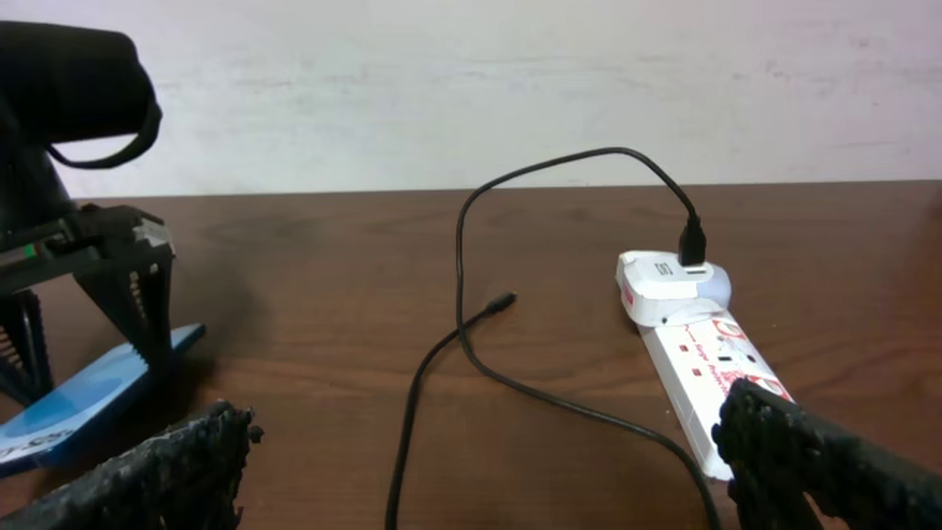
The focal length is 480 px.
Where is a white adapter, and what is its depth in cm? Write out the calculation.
Position in the image: (674, 296)
Edge pixels: (658, 374), (743, 334)
Span in pixels = sqrt((743 - 658)^2 + (374 - 334)^2) = 94 px
True span: about 6.5 cm
Depth = focal length * true span / span in pixels = 480 * 6.5 / 94 = 33.2 cm
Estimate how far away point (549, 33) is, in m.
0.515
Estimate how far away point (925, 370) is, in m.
0.322
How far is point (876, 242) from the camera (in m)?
0.463
